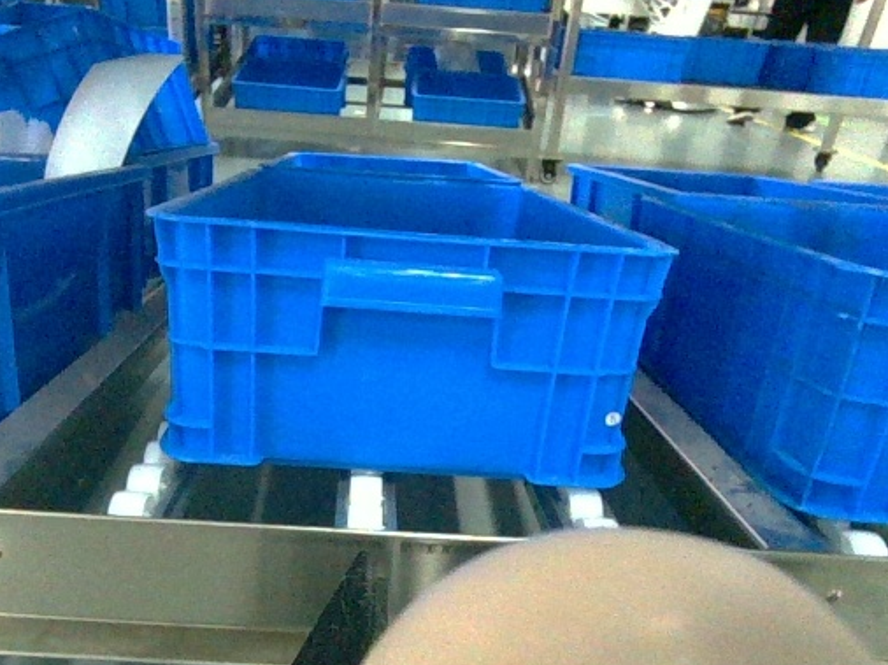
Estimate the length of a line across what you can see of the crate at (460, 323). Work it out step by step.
Physical size ≈ 28.7 cm
Endpoints: (170, 305), (641, 335)
Size in the image = √((641 − 170)² + (335 − 305)²) = 472 px
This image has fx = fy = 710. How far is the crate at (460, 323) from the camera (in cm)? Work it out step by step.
Distance from the camera = focal length × physical size / size in the image = 710 × 28.7 / 472 = 43.2 cm
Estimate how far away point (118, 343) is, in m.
0.65
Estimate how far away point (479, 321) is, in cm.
42.5
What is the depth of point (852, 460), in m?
0.44
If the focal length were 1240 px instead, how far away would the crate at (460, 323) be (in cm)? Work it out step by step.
Distance from the camera = focal length × physical size / size in the image = 1240 × 28.7 / 472 = 75.4 cm
